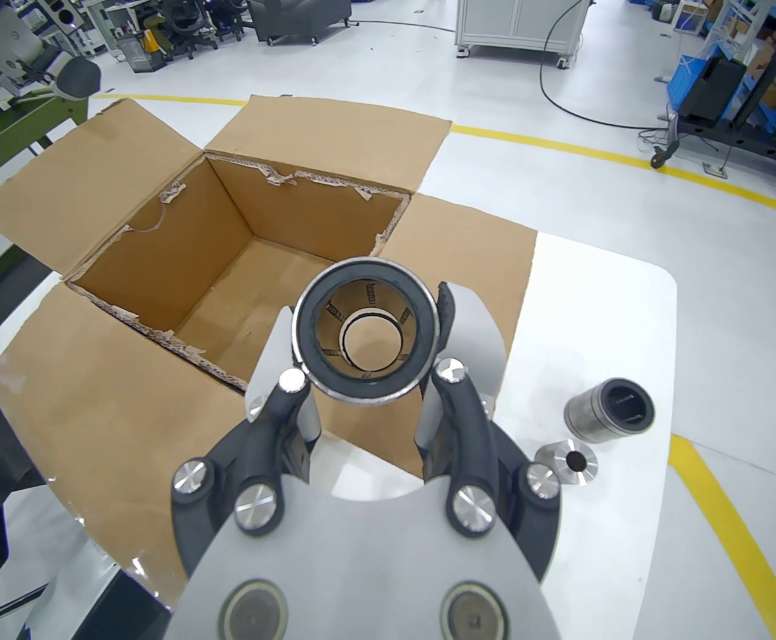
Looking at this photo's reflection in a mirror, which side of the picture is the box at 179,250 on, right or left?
right
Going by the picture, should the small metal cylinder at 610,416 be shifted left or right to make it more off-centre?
right
